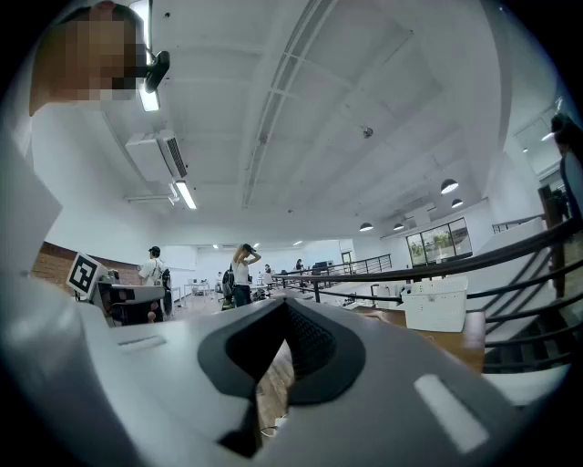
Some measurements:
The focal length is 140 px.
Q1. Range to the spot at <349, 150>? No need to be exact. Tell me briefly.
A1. Looks like 2.9 m.

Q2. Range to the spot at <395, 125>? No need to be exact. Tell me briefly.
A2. Looks like 2.1 m.

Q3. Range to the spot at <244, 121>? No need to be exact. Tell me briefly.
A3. Looks like 1.9 m.

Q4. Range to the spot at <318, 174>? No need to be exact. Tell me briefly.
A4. Looks like 3.8 m.

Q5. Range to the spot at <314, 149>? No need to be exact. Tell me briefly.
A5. Looks like 2.9 m.

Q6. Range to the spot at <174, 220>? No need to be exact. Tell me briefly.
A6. Looks like 3.9 m.

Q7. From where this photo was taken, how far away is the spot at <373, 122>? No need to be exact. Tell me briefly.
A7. 2.2 m or so.

